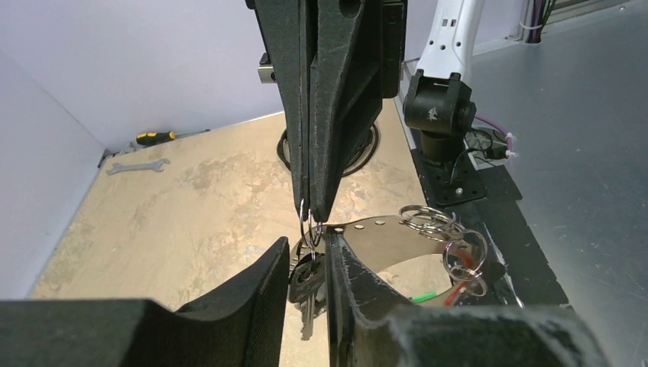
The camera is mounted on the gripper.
Along the optical axis, pixel (355, 202) is offset behind pixel (369, 80) by 37 cm.
The distance between the lens and pixel (613, 294) is 35 cm.
The real-world distance between pixel (369, 80) and pixel (154, 154) is approximately 75 cm.
The range from the camera to pixel (561, 296) is 36 cm.
Pixel (532, 52) appears at a camera distance of 64 cm.
